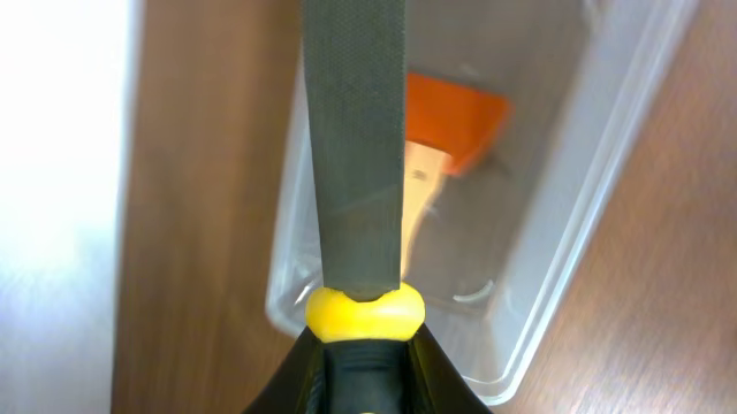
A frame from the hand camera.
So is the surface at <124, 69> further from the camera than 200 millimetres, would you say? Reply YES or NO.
YES

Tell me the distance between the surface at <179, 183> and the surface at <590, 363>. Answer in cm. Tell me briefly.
From the surface at <179, 183> to the surface at <590, 363> it is 44.1 centimetres.

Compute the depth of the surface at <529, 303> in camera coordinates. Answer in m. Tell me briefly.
The distance from the camera to the surface at <529, 303> is 0.333 metres.

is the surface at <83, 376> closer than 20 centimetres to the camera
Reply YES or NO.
NO

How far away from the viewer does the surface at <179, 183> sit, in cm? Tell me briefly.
Relative to the camera, the surface at <179, 183> sits at a depth of 40.0 centimetres.

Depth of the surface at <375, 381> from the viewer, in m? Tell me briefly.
Measured from the camera, the surface at <375, 381> is 0.079 metres away.

